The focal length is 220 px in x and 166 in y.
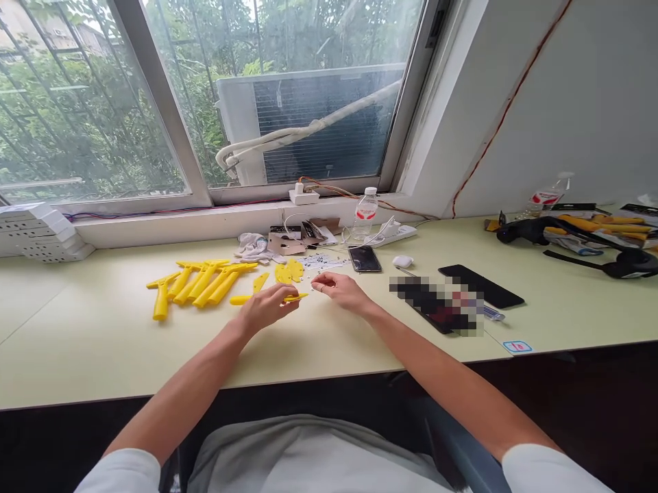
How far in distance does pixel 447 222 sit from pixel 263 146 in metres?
0.777

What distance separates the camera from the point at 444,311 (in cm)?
52.5

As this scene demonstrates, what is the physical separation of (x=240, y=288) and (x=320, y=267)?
9.40 inches

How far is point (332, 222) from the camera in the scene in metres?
0.870

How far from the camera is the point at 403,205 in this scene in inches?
34.28

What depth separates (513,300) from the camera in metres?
0.598

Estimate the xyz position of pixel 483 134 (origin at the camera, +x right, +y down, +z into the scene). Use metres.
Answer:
(0.425, -0.425, 0.751)

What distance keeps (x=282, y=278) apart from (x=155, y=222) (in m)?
0.543

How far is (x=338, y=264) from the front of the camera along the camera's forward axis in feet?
2.165

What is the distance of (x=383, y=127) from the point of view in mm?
756

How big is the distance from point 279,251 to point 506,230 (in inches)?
27.24

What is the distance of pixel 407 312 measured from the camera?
53.2 centimetres

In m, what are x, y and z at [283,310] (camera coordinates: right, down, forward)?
(-0.086, 0.160, 0.403)

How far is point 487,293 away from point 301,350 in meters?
0.476

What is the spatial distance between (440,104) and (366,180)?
313 millimetres

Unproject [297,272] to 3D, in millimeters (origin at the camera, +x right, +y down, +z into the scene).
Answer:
(-90, 98, 608)

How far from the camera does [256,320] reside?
373 mm

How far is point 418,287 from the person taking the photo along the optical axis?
0.571 metres
